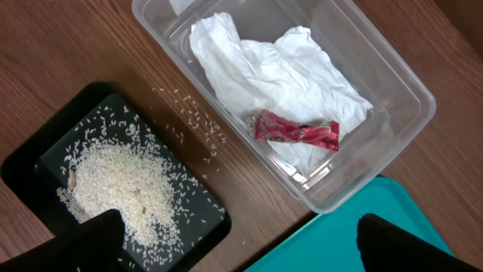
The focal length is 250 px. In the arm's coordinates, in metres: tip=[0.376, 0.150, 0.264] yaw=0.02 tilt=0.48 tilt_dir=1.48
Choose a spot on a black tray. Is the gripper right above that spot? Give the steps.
Black tray: at (34, 176)
Where the gripper would land: (230, 162)
Gap right in the image ≈ -0.285 m
Gap up in the image ≈ -0.023 m
Image right, in the arm's axes = (cos(yaw), sin(yaw)) = (cos(0.02), sin(0.02)) = (1.000, 0.020)
Image up, in the arm's axes = (-sin(yaw), cos(yaw)) = (-0.020, 1.000)
Move = gap right × image right + gap up × image up = -0.285 × (1.000, 0.020) + (-0.023) × (-0.020, 1.000) = (-0.285, -0.029) m
Goal = tip + move = (0.376, 0.150) + (-0.285, -0.029) = (0.091, 0.121) m
Length of the move = √((-0.285)² + (-0.029)²) = 0.286 m
Lined up (within 0.02 m)? 0.286 ≥ 0.02, so no
